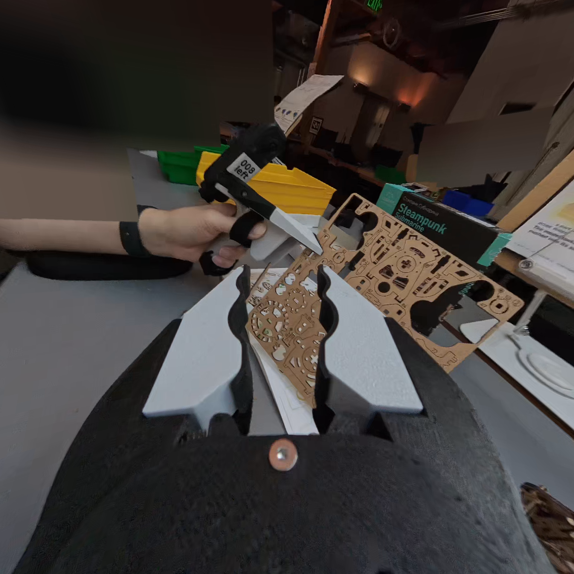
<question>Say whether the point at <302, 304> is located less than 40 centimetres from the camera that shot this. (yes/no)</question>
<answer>yes</answer>
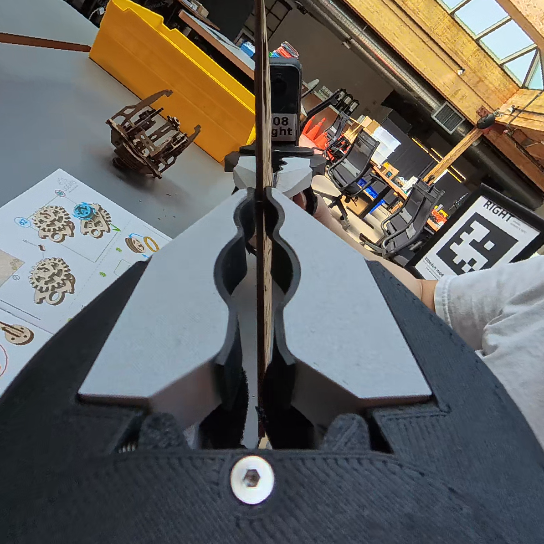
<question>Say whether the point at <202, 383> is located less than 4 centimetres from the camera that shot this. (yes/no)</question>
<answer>no</answer>
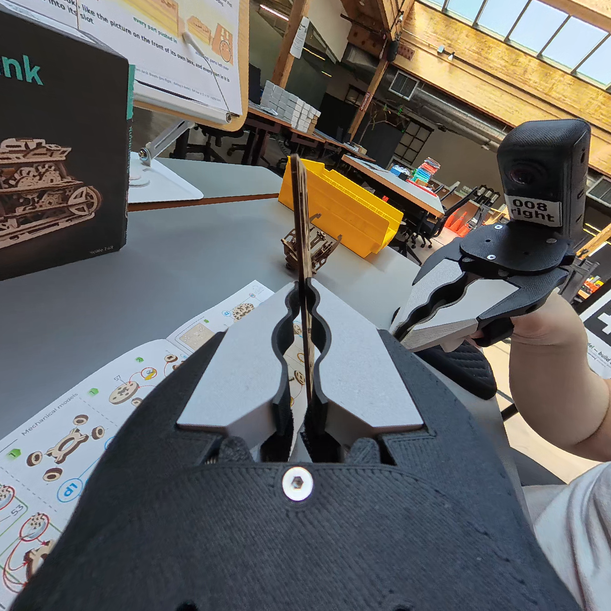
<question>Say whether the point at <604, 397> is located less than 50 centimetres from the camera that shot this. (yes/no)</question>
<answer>yes</answer>
